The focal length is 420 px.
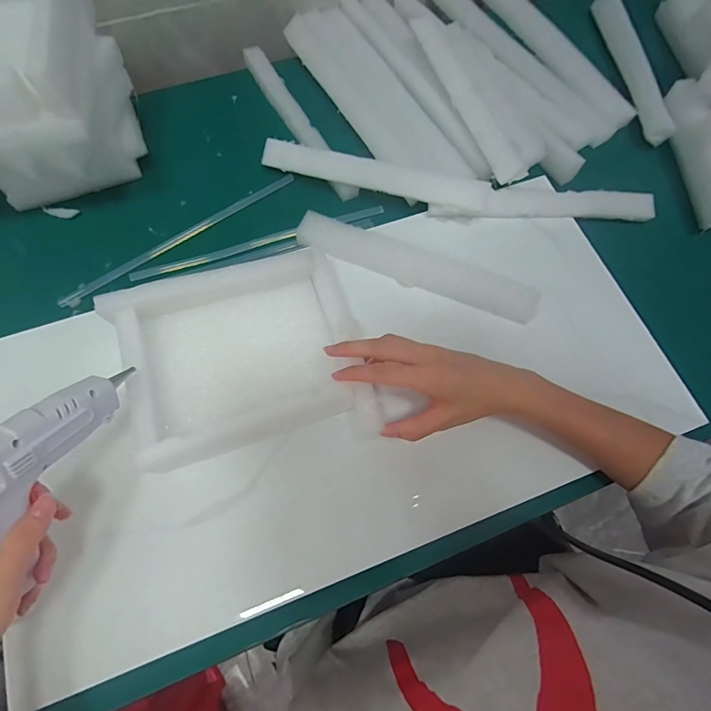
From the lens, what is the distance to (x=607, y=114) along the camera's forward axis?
0.487 metres

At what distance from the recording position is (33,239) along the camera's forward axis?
42.3cm

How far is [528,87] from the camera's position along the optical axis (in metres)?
0.497

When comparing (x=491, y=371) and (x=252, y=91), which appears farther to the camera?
(x=252, y=91)

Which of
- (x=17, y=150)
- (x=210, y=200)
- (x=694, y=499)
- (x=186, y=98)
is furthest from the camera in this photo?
(x=186, y=98)

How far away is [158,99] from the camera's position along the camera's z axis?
49.8 centimetres

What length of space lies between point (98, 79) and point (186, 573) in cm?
44.5

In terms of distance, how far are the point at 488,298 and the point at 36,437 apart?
1.204ft

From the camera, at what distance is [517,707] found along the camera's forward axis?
0.669 feet

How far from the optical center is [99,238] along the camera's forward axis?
1.419 feet

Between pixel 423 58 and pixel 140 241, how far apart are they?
0.379m

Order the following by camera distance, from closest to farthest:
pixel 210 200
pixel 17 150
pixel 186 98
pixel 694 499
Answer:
pixel 694 499 < pixel 17 150 < pixel 210 200 < pixel 186 98

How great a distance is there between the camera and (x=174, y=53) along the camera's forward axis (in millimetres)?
514

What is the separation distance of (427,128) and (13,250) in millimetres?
456

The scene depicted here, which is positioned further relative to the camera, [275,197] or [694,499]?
[275,197]

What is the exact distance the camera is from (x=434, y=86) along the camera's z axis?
0.472 metres

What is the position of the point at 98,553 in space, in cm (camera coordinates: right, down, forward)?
(-20.0, 15.5, 32.4)

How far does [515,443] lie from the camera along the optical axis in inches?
14.93

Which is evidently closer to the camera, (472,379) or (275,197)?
(472,379)

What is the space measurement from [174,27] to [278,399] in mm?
473

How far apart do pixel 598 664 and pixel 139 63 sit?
72.2cm

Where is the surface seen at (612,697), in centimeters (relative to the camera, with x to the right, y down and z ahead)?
(11.6, 15.4, 18.7)

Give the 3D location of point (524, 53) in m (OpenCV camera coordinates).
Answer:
(0.214, -0.383, 0.527)
